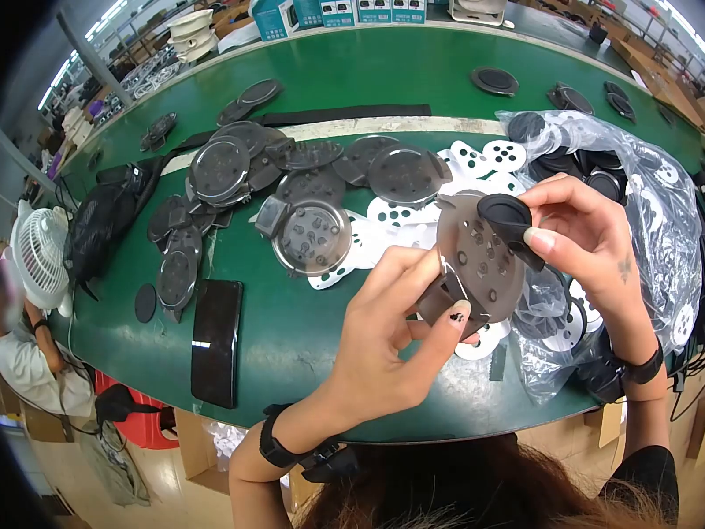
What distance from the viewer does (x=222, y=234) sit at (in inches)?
13.63

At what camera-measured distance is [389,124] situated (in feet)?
1.19

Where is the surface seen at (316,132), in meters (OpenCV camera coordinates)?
(-0.059, -0.201, 0.378)

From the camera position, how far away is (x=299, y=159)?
0.33 meters

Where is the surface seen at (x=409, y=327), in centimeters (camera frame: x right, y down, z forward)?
(3.9, 4.3, 18.1)

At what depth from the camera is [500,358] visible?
0.25 m

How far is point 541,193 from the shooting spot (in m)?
0.14

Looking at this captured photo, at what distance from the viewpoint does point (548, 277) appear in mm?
174

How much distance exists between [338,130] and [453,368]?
35.6cm

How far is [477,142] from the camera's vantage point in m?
0.33

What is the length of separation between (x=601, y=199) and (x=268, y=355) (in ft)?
1.11

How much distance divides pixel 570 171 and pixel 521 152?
85 millimetres

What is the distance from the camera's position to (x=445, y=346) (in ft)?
0.46

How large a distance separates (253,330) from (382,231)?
190mm

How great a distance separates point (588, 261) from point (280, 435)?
261 millimetres

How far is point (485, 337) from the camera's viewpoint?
0.25 m

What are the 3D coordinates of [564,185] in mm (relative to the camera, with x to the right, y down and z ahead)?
(134, -52, 128)

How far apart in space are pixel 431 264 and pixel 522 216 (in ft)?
0.25
